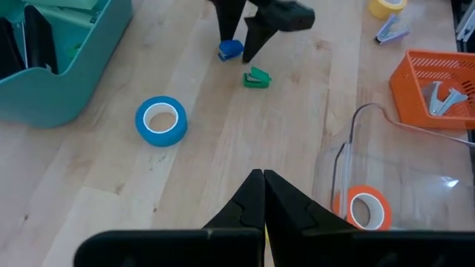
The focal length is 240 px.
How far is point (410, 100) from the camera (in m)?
0.342
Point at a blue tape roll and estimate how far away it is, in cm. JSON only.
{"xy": [162, 104], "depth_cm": 30.7}
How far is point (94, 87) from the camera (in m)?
0.317
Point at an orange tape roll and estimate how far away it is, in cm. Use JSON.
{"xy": [365, 193], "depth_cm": 29.2}
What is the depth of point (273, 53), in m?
0.388
